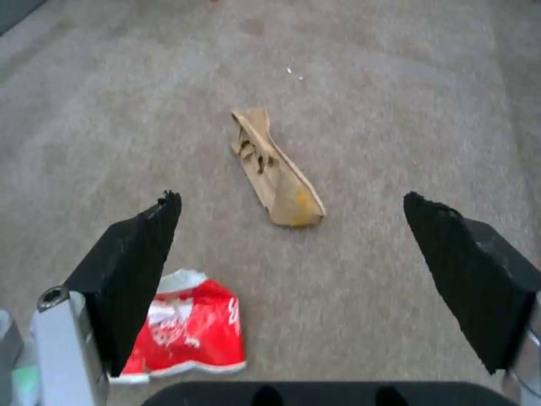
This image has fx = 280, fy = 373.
In camera coordinates, the surface at column 377, row 224 has a depth of 16 in.
The estimated depth of the surface at column 354, row 85 from the camera is 22 in.
In this photo, of the surface at column 137, row 379 and the surface at column 397, row 312, the one closer to the camera is the surface at column 137, row 379.
